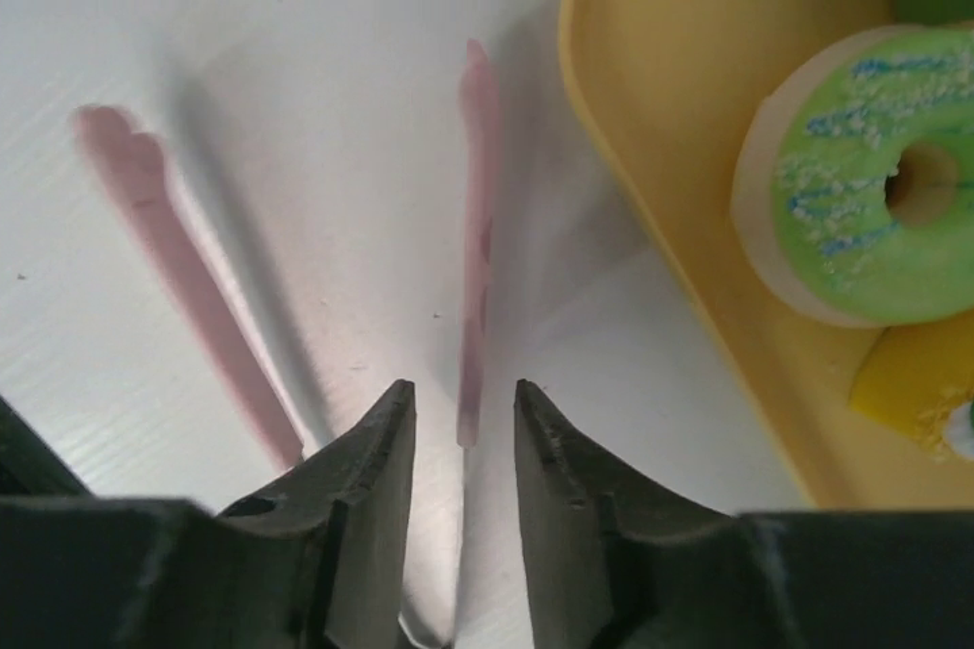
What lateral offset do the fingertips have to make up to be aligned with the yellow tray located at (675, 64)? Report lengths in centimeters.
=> Right: 5.3 cm
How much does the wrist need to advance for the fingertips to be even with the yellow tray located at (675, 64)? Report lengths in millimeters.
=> 61 mm
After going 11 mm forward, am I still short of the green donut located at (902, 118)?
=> Yes
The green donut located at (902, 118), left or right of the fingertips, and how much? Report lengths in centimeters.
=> Right: 8.9 cm
